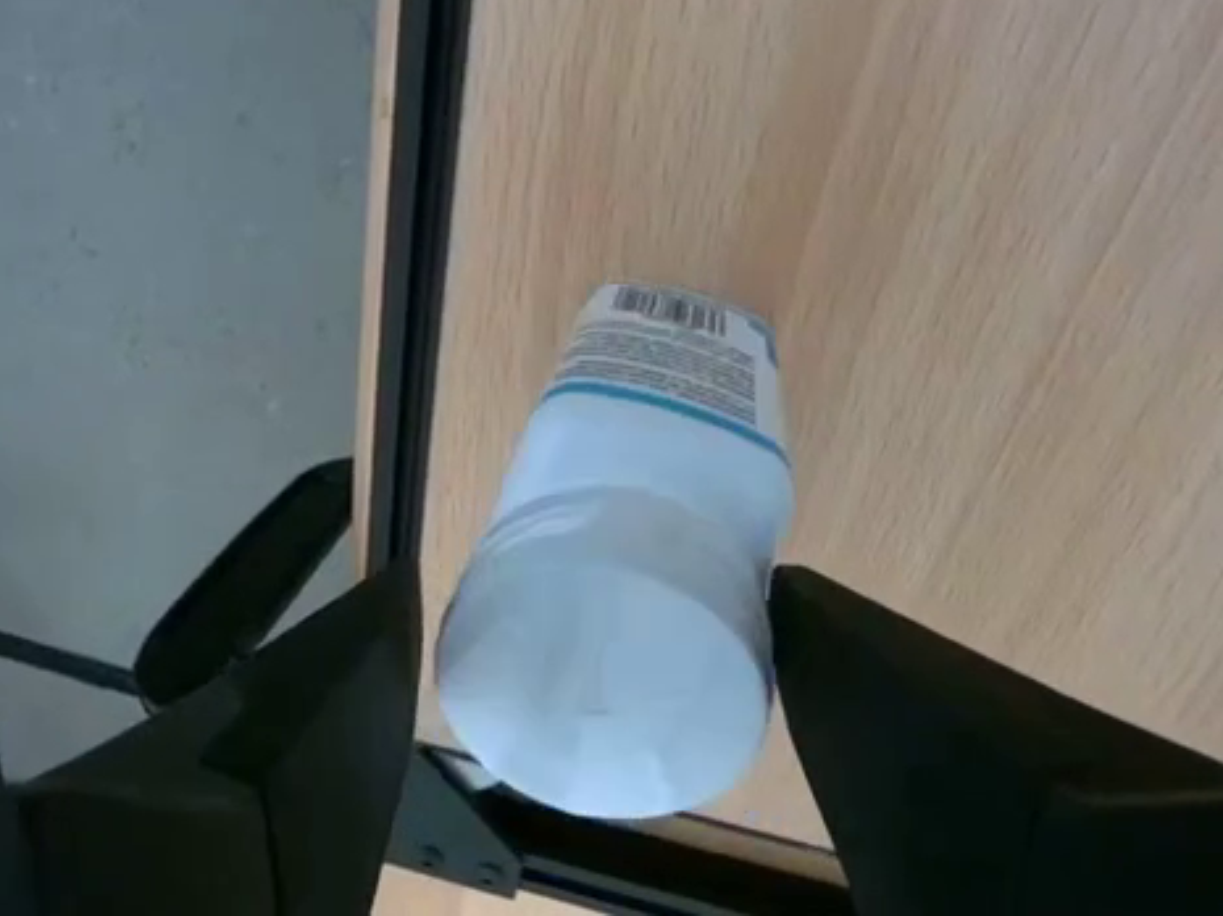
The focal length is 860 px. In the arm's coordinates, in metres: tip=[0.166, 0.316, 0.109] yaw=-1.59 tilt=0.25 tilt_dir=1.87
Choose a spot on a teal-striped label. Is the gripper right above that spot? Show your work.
Teal-striped label: at (666, 367)
Where the gripper would land: (609, 599)
Error right in the picture ≈ 0.004 m
Error up in the picture ≈ 0.024 m
Picture right, in the arm's axes = (cos(yaw), sin(yaw)) = (cos(-1.59), sin(-1.59)) = (-0.019, -1.000)
Picture up, in the arm's axes = (-sin(yaw), cos(yaw)) = (1.000, -0.019)
Move = error right * picture right + error up * picture up = 0.004 * (-0.019, -1.000) + 0.024 * (1.000, -0.019) = (0.024, -0.004) m
Goal = tip + move = (0.166, 0.316) + (0.024, -0.004) = (0.190, 0.312) m
Length of the move = sqrt(0.024^2 + (-0.004)^2) = 0.024 m
Lined up (within 0.02 m)? 0.024 >= 0.02, so no
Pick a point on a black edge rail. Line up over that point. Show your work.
Black edge rail: at (419, 259)
Where the gripper would land: (609, 599)
Error right in the picture ≈ -0.051 m
Error up in the picture ≈ 0.027 m
Picture right, in the arm's axes = (cos(yaw), sin(yaw)) = (cos(-1.59), sin(-1.59)) = (-0.019, -1.000)
Picture up, in the arm's axes = (-sin(yaw), cos(yaw)) = (1.000, -0.019)
Move = error right * picture right + error up * picture up = -0.051 * (-0.019, -1.000) + 0.027 * (1.000, -0.019) = (0.028, 0.050) m
Goal = tip + move = (0.166, 0.316) + (0.028, 0.050) = (0.194, 0.366) m
Length of the move = sqrt(0.028^2 + 0.050^2) = 0.057 m
Lined up before moving (within 0.02 m)? 0.057 >= 0.02, so no
